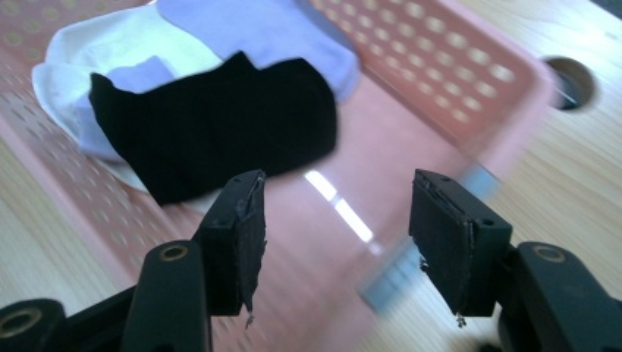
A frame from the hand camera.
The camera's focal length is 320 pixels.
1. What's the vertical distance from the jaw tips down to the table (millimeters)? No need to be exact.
approx. 108 mm
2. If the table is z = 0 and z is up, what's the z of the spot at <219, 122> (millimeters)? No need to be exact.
approx. 22 mm
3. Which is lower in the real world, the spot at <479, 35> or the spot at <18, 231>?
the spot at <18, 231>
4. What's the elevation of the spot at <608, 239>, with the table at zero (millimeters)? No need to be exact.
approx. 0 mm
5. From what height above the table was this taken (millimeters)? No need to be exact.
approx. 218 mm
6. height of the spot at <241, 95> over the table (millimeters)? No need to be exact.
approx. 19 mm
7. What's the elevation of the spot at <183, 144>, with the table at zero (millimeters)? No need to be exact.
approx. 27 mm
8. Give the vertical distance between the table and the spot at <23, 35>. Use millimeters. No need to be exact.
approx. 36 mm
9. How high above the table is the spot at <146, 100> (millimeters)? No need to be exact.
approx. 31 mm
